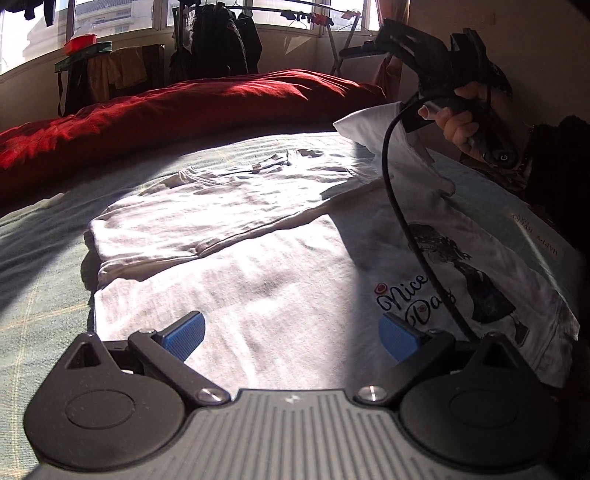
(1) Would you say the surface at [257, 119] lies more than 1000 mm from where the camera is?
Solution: No.
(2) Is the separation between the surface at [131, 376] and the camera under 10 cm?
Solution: Yes.
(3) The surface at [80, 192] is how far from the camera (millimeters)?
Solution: The camera is 381 mm from the surface at [80, 192].
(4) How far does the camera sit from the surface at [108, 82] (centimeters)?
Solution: Close to 112.3 cm.
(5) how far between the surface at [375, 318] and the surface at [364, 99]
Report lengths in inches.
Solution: Roughly 34.4 in.
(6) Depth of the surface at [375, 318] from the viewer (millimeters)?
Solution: The depth is 203 mm.
